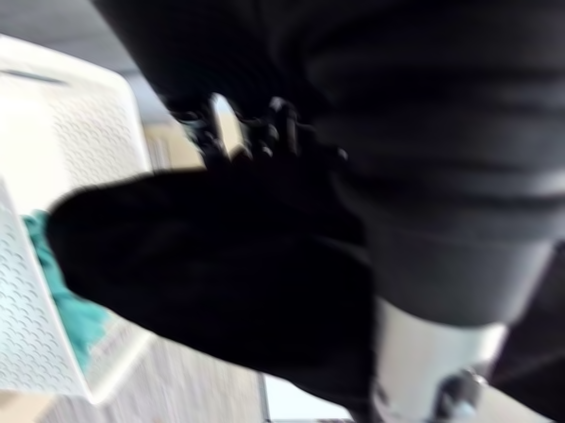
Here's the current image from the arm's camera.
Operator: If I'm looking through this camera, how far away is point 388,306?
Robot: 0.077 m
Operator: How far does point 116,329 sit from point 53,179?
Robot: 0.231 m
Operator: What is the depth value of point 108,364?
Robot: 0.339 m
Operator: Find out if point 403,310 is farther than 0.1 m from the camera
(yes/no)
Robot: No
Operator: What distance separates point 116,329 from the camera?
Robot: 0.408 m
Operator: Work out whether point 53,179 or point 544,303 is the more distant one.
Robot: Point 53,179
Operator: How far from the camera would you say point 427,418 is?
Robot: 0.083 m
